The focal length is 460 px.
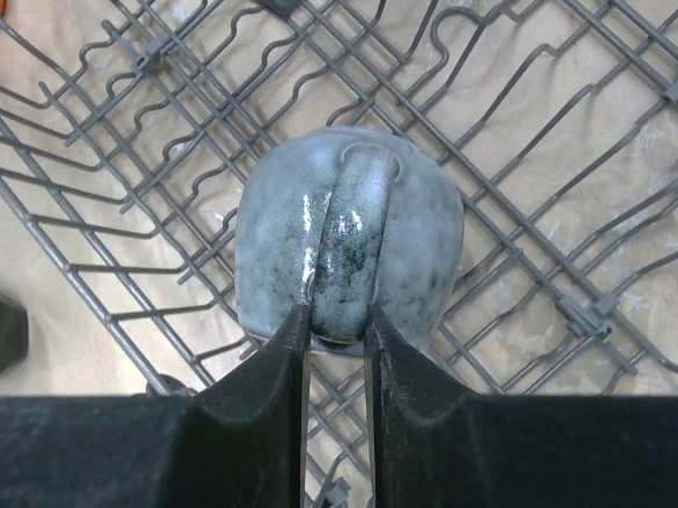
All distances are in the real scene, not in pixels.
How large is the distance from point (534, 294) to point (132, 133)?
0.861ft

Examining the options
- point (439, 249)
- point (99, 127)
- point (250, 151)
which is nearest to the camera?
point (439, 249)

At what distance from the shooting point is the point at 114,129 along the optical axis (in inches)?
11.49

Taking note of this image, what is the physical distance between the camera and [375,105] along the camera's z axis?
264mm

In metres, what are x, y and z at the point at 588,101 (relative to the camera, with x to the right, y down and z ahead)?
(0.137, -0.084, 0.247)

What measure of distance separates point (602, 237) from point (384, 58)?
159 millimetres

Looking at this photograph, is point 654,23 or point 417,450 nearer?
point 417,450

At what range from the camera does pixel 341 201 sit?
146 millimetres

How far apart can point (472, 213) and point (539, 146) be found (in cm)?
5.2

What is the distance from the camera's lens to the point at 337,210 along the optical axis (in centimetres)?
14.5

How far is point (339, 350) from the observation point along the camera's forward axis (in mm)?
148

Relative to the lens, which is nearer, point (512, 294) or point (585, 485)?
point (585, 485)

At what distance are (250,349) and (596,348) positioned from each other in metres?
0.194

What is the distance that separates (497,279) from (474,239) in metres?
0.026

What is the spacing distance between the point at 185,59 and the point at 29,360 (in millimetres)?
226

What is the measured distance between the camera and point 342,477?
0.257m

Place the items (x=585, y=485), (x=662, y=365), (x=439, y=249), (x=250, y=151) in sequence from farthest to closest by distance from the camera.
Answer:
(x=250, y=151)
(x=662, y=365)
(x=439, y=249)
(x=585, y=485)

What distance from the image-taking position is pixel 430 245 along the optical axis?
162 millimetres

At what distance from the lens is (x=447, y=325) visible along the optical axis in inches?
9.90

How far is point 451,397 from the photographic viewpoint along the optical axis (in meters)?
0.074

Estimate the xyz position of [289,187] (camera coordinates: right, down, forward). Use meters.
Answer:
(-0.017, -0.023, 0.158)

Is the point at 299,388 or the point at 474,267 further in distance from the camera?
the point at 474,267

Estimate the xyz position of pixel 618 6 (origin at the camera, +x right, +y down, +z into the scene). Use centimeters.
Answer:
(15.1, -13.4, 24.4)
